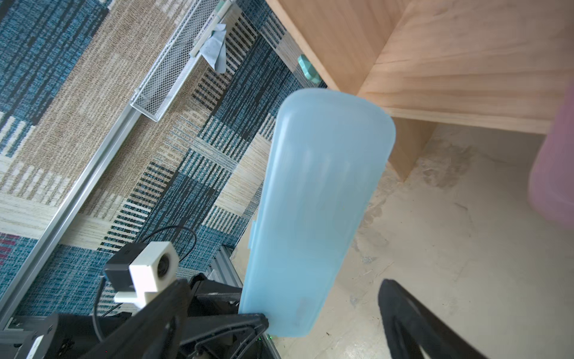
Operator: Guess how far pixel 257,134 is from the lens.
Robot: 64.3 centimeters.
Operator: how much farther is pixel 316,67 compared to pixel 385,159
Robot: 8.1 centimeters.
Operator: What is the depth value of pixel 430,82?
Robot: 18.5 centimeters.
Operator: Identify the one closer to the camera: pixel 359,204 or pixel 382,222.
Robot: Pixel 359,204.
Operator: Has pixel 238,206 got more than 40 centimeters of space between it and the camera? Return a boolean.
Robot: True
Operator: If I drew a straight line from pixel 316,67 to pixel 430,82, how long would it be?
Robot: 10.7 centimeters.
